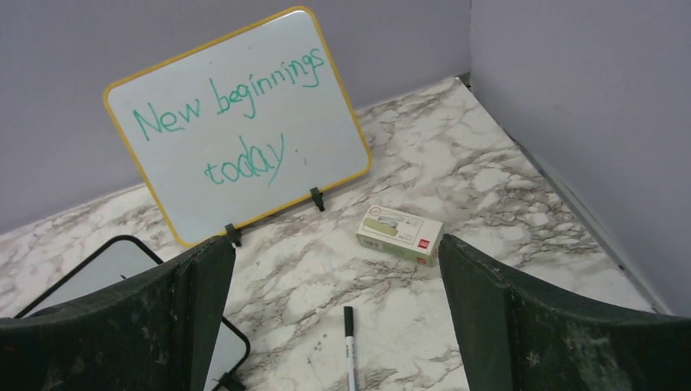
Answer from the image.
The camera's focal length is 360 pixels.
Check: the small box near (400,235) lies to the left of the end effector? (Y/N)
N
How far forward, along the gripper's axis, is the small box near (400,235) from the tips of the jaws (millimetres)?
192
